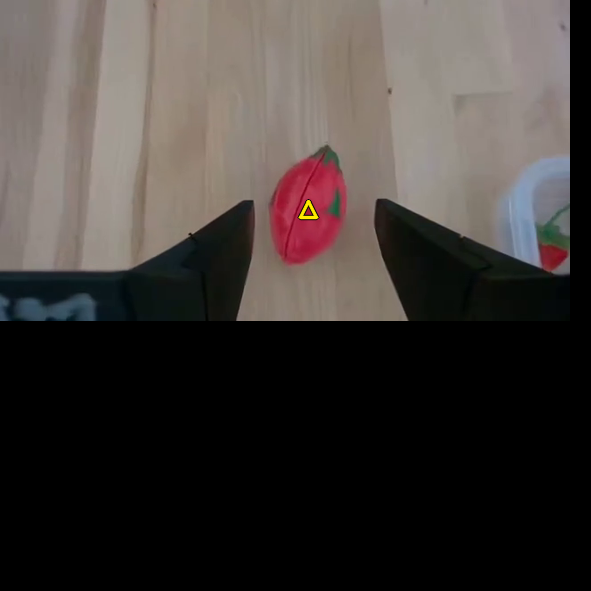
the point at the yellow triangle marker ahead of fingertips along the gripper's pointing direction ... 0.050 metres
